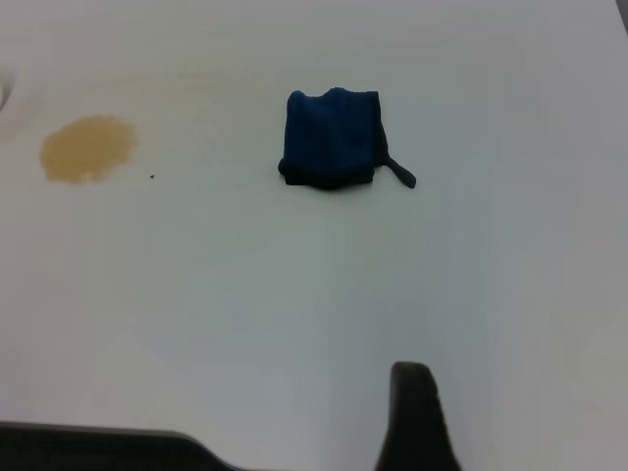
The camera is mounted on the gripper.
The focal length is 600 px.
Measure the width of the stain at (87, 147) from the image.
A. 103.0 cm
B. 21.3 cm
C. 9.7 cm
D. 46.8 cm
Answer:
C
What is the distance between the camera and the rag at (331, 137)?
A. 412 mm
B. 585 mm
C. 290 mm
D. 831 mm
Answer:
B
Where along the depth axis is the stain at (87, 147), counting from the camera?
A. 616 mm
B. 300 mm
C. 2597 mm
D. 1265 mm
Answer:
A
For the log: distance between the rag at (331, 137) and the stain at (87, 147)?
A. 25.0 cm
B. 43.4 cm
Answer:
A
